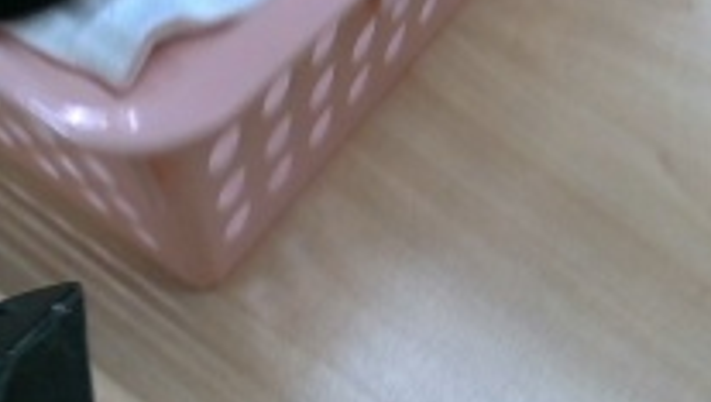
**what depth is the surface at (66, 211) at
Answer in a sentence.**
That's 191 millimeters.

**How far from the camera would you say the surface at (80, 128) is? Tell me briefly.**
Depth: 103 millimeters.

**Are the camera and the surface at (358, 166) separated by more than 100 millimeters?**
Yes.

